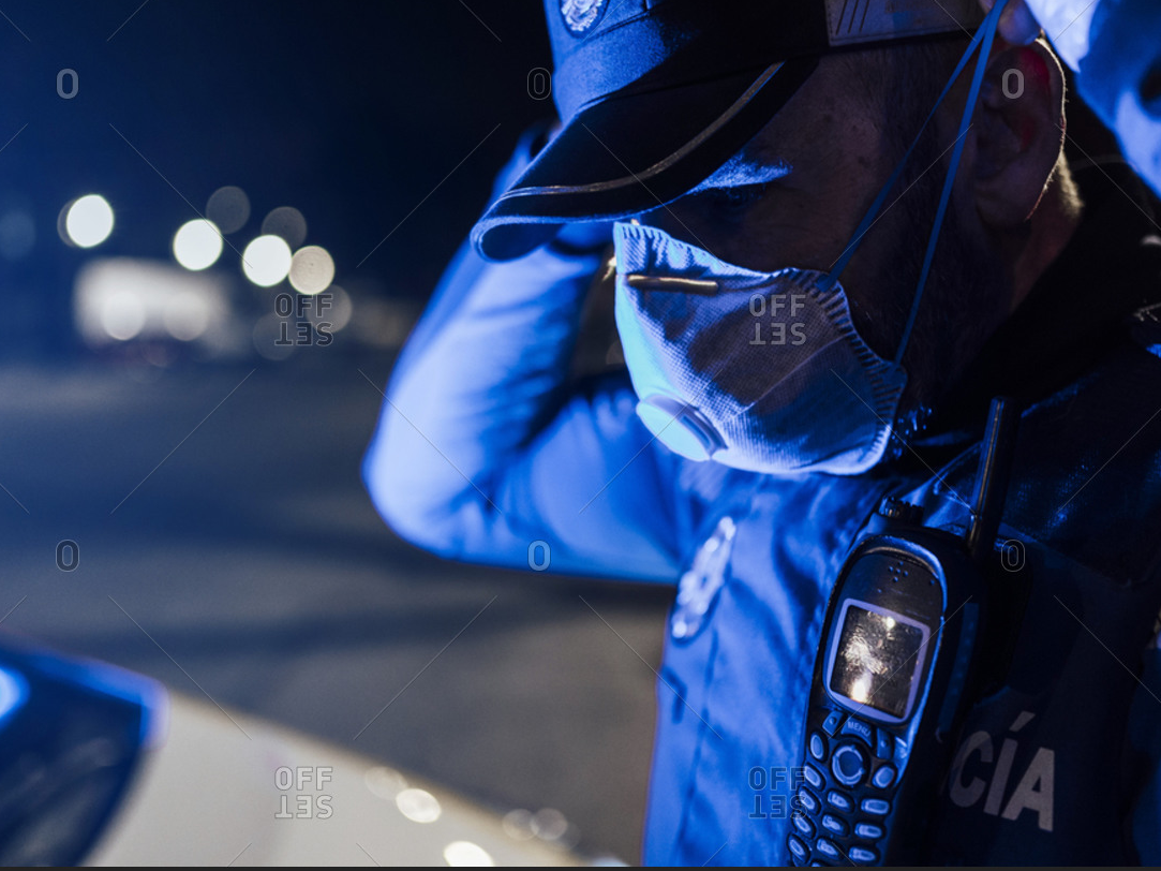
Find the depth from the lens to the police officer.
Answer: 44.4 cm.
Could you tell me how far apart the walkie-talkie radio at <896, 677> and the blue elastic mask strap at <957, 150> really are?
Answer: Somewhere around 20.9 cm.
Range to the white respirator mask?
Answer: 44.3 cm.
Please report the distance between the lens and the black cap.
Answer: Looks like 42.8 cm.
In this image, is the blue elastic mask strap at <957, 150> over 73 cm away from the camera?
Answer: no
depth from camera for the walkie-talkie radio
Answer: 39.8 cm from the camera.
